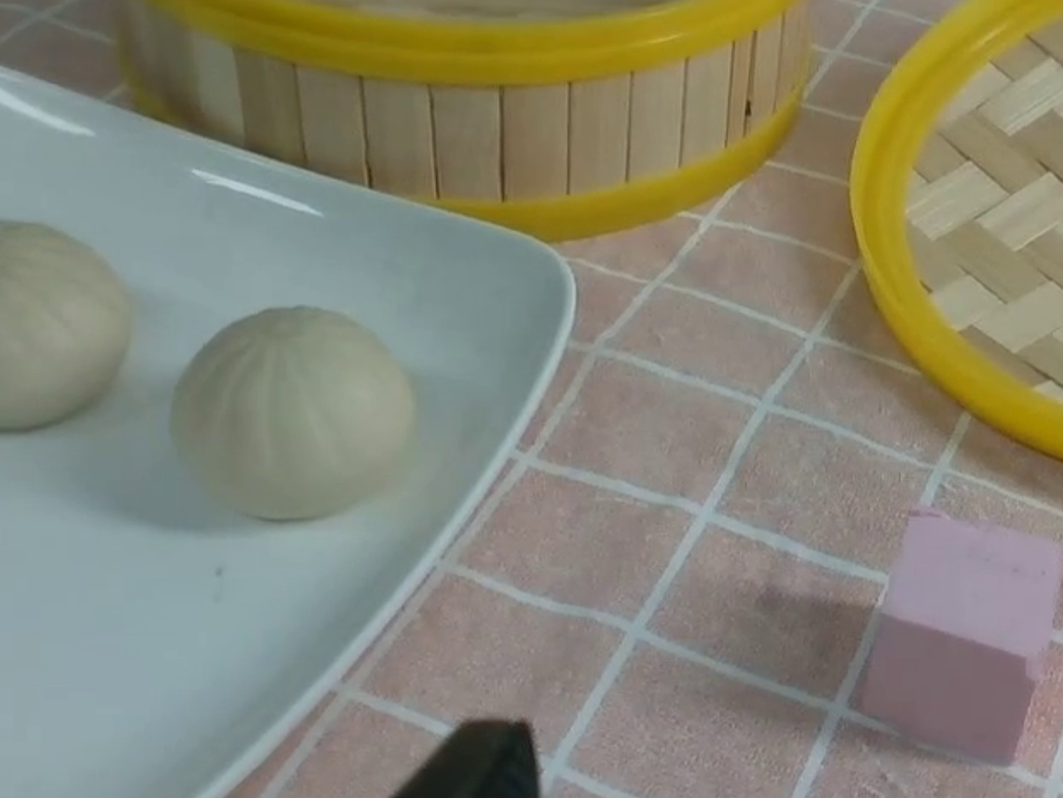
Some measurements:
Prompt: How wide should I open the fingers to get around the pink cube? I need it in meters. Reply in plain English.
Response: To fit around the pink cube, the fingers should spread 0.033 m.

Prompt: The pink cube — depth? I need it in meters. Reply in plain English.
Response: The distance from the camera to the pink cube is 0.317 m.

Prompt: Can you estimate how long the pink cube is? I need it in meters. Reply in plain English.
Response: The estimate for the length of the pink cube is 0.047 m.

